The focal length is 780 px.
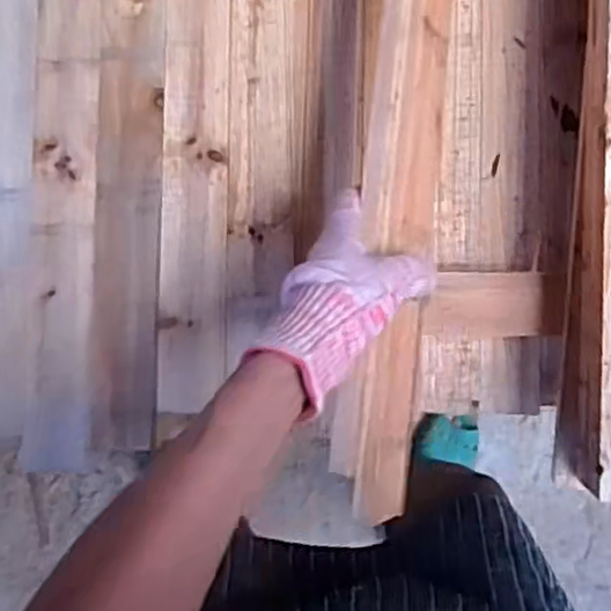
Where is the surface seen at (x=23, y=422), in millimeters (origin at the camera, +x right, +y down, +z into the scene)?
(-212, 86, 645)

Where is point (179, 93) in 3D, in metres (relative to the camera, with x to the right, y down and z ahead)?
(-0.100, -0.171, 0.629)

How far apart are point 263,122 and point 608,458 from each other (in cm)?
36.6

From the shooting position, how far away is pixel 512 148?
650 millimetres

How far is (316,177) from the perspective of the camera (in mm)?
626

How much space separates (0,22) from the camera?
640mm

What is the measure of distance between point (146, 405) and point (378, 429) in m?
0.209

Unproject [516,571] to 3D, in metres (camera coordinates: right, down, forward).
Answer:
(0.184, 0.228, 0.691)

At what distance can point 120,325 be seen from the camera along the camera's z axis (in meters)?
0.641

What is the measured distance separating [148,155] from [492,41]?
30.7cm

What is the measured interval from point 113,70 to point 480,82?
30.6 centimetres

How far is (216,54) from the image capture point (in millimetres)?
625

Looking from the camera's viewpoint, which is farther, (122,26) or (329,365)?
(122,26)

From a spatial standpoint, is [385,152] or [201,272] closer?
[385,152]

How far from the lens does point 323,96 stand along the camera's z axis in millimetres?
630

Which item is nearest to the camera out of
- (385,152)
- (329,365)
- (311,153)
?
(329,365)

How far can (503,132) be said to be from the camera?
0.651m

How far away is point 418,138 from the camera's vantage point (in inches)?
20.95

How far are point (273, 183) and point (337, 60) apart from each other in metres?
0.117

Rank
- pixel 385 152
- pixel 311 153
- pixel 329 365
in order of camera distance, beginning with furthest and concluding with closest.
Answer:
pixel 311 153 > pixel 385 152 > pixel 329 365

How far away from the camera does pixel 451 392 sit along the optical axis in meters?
0.669

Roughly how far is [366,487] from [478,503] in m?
0.309

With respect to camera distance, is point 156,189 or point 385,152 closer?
point 385,152
